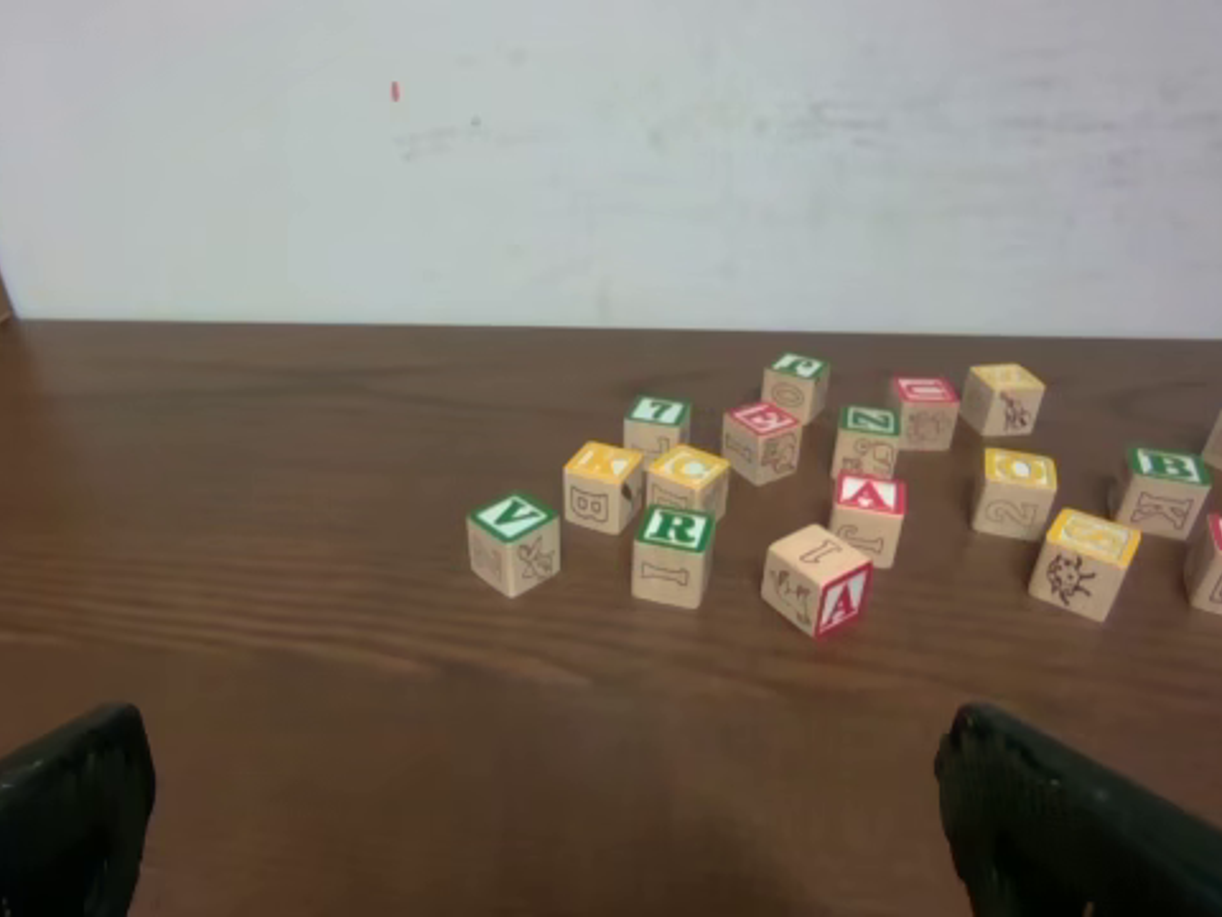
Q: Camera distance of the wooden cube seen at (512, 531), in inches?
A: 13.9 in
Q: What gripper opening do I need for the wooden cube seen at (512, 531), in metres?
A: 0.043 m
